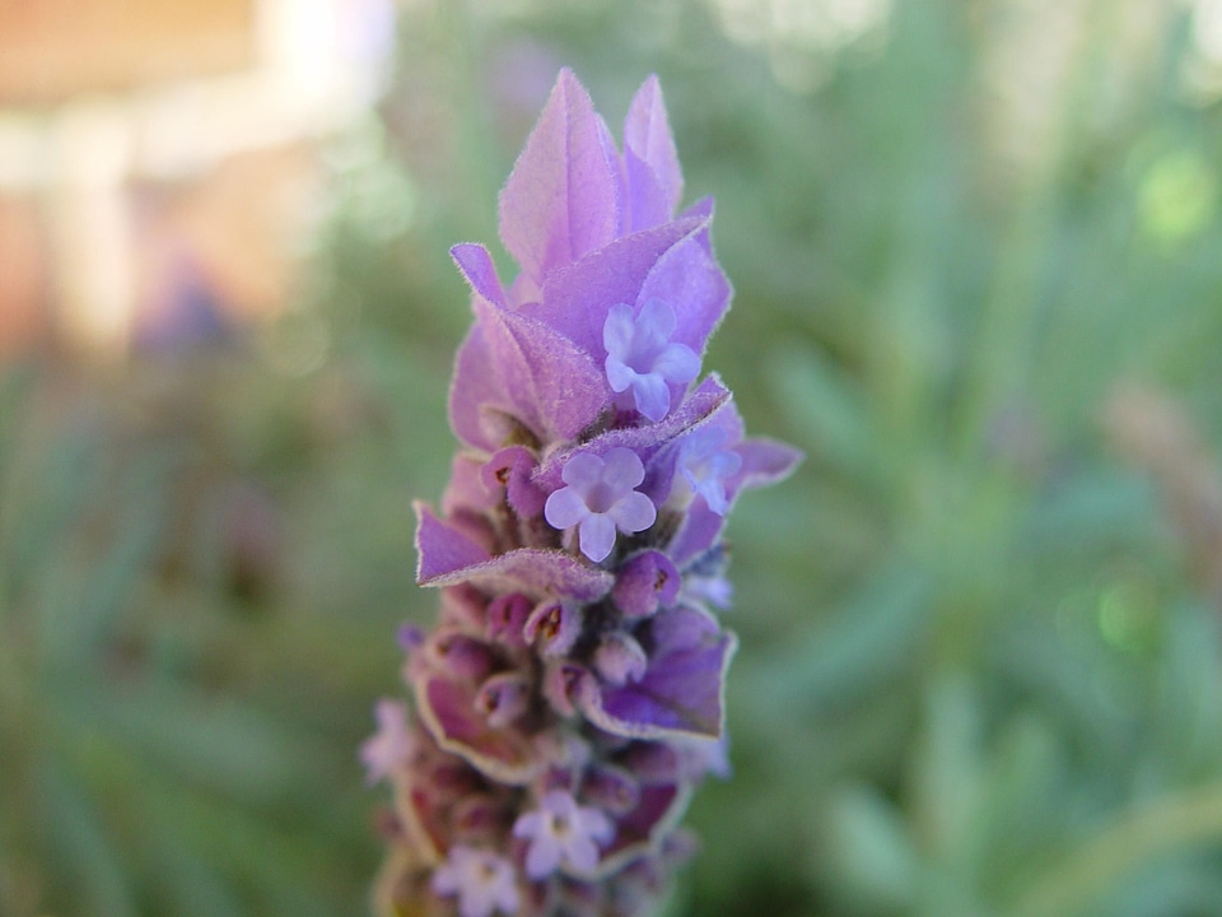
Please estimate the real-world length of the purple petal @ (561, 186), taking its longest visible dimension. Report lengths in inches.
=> 0.5 inches
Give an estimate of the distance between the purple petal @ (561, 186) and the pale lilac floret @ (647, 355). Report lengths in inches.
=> 0.5 inches
